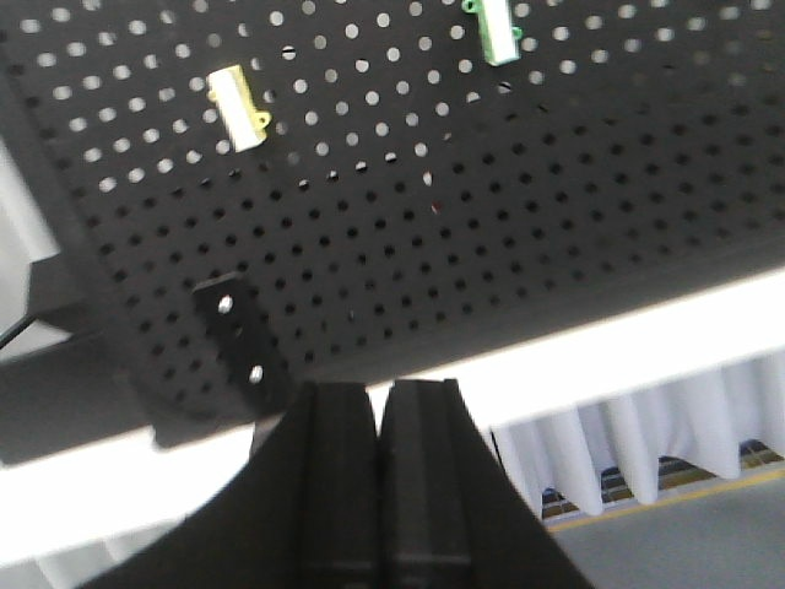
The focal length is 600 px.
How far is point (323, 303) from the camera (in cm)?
33.7
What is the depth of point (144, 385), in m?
0.356
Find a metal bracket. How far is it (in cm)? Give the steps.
Location: (229, 313)
Edges: (221, 356), (270, 333)
Apparent size = sqrt((270 - 221)**2 + (356 - 333)**2) = 54 px
Actual size ~ 3.1 cm
Depth = focal length * actual size / apparent size = 600 * 3.1 / 54 = 34.4 cm
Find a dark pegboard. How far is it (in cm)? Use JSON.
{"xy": [437, 205], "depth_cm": 32.1}
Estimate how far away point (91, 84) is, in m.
0.296
